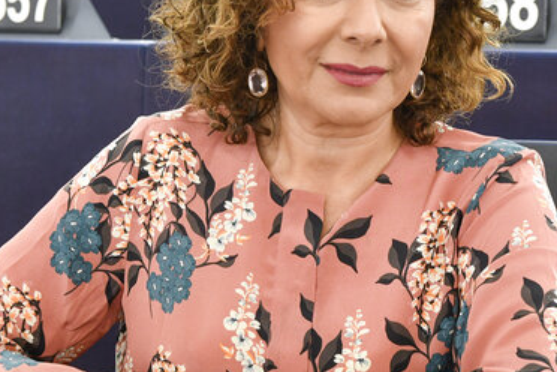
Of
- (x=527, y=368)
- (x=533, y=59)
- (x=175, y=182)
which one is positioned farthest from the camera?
(x=533, y=59)

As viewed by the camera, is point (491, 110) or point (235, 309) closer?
point (235, 309)

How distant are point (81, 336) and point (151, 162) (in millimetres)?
197

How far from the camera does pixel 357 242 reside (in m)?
1.31

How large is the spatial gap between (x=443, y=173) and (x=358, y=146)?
9 cm

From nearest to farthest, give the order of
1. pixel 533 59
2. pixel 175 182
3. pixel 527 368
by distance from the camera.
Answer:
pixel 527 368
pixel 175 182
pixel 533 59

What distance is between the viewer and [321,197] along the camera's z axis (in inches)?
52.9

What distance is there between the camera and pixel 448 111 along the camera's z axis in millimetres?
1419

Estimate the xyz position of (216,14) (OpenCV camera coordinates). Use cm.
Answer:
(-6, -18, 141)

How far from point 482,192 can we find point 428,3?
0.19 meters

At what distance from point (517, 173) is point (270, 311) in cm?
27

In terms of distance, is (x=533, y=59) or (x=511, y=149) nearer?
(x=511, y=149)

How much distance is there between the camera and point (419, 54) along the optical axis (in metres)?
1.33

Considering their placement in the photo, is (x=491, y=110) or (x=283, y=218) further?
(x=491, y=110)

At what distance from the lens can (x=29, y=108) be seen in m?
2.19

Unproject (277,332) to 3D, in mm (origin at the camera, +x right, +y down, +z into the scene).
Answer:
(-1, 139, 1305)

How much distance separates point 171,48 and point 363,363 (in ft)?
1.40

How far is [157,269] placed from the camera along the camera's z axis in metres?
1.37

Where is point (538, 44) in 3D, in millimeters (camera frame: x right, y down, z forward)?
(414, -225, 2198)

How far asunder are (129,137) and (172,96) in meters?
0.64

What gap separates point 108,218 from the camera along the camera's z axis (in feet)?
4.64

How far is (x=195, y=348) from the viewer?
133cm

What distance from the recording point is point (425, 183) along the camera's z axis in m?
1.34
